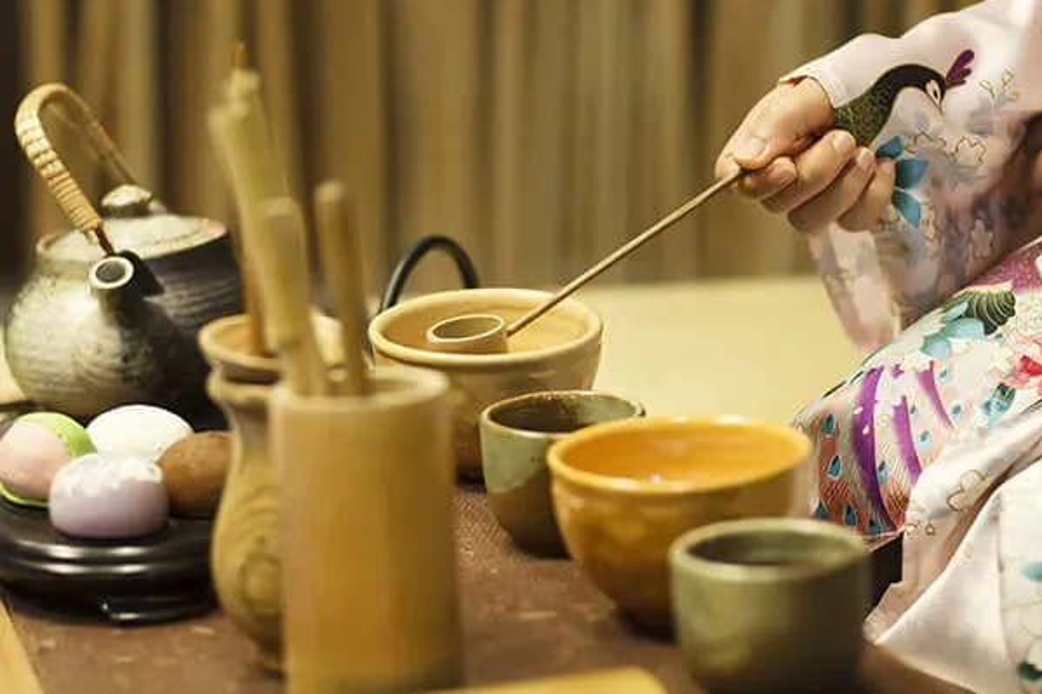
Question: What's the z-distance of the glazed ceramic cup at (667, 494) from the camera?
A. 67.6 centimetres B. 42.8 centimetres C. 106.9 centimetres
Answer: C

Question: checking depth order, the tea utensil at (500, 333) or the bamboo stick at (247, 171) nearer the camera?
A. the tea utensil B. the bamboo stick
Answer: B

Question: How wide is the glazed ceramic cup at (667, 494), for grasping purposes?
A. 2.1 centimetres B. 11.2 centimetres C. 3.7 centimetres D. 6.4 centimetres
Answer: B

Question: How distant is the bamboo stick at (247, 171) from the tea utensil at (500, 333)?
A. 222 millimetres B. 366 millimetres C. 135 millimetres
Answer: B

